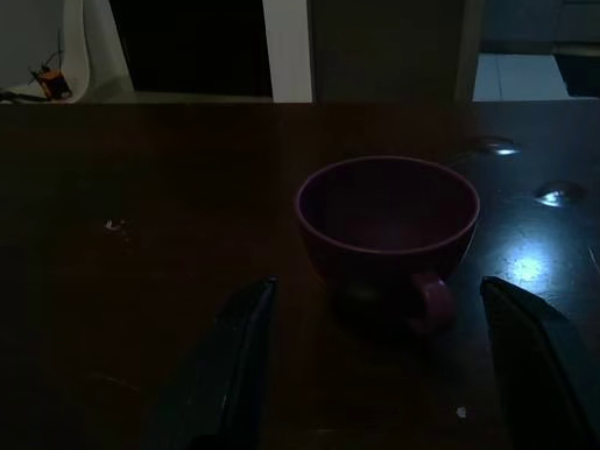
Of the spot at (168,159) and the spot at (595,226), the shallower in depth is the spot at (595,226).
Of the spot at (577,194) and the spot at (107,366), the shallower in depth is the spot at (107,366).
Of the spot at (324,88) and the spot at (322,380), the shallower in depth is the spot at (322,380).
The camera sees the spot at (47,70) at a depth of 148.6 centimeters.
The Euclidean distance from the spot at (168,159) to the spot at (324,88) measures 112.0 centimeters.
